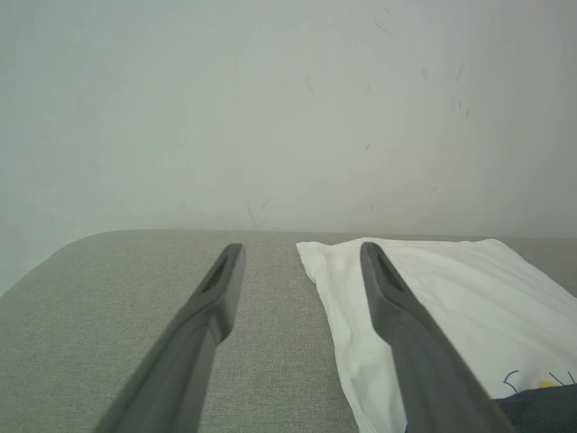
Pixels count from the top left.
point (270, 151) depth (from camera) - 57.2 cm
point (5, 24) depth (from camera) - 48.7 cm
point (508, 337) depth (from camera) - 27.2 cm
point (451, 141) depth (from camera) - 53.9 cm
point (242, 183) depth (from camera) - 61.0 cm
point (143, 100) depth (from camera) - 53.9 cm
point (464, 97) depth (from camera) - 49.7 cm
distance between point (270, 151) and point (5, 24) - 48.8 cm
